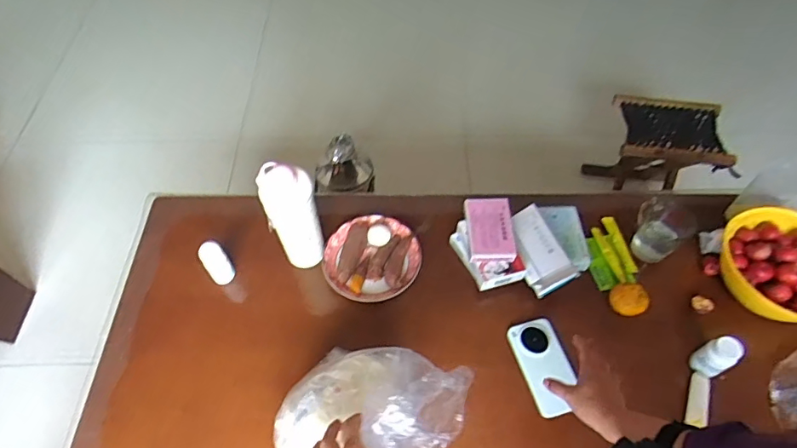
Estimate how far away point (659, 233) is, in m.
0.80
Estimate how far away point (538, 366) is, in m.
0.74
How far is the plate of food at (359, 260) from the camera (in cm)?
86.2
